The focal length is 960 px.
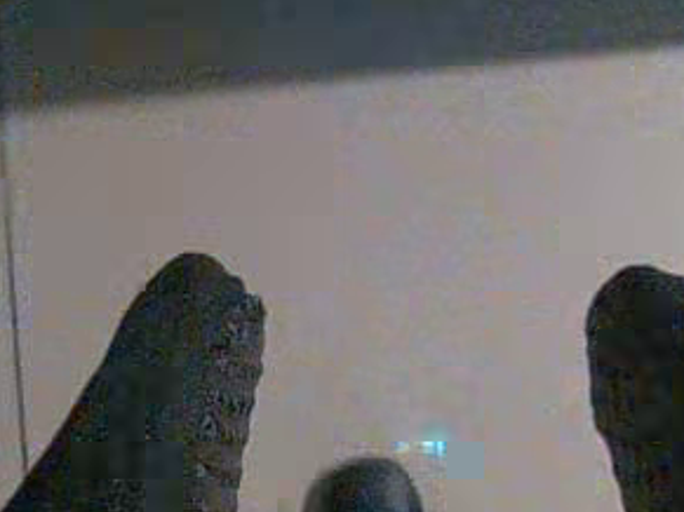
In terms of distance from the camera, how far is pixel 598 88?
66.0 cm

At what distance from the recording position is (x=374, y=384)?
64.0 centimetres

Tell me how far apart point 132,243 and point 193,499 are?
58.9 cm

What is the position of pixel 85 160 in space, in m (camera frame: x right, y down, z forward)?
(-0.176, -0.065, 0.653)

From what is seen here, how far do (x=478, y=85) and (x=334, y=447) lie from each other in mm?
266

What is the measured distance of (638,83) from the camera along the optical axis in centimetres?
66.1

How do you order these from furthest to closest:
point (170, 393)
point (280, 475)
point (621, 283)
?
point (280, 475) > point (621, 283) > point (170, 393)

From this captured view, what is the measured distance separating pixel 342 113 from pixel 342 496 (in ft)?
0.84

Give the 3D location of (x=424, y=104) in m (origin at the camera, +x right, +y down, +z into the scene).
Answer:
(0.057, -0.105, 0.657)

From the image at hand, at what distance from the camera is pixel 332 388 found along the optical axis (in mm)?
639

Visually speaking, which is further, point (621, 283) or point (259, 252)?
point (259, 252)

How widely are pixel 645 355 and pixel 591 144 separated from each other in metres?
0.59

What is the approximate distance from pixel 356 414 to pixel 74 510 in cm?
57.8

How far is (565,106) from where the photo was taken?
2.161 feet

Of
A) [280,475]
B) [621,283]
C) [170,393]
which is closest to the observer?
[170,393]

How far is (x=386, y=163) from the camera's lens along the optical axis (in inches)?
25.77

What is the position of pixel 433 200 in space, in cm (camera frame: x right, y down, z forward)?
(6.3, -3.8, 65.3)

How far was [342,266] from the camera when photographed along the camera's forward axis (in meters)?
0.65

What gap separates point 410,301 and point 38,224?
258 mm

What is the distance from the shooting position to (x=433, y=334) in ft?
2.11

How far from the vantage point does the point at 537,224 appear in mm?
652

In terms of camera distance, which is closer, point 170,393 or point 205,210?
point 170,393

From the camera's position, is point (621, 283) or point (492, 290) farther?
point (492, 290)
